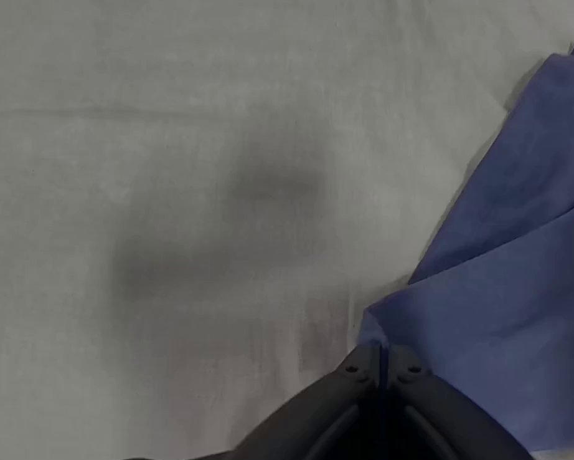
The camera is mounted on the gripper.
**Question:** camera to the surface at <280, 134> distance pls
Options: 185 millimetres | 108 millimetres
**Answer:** 185 millimetres

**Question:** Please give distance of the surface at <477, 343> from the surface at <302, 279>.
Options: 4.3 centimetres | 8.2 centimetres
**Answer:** 8.2 centimetres

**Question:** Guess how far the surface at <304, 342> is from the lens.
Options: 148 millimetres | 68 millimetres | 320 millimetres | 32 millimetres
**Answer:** 148 millimetres

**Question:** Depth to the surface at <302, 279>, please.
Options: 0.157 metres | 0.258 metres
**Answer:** 0.157 metres

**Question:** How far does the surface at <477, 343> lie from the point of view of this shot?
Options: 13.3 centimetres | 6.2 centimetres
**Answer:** 13.3 centimetres

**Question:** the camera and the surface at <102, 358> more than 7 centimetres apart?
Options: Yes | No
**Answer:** Yes

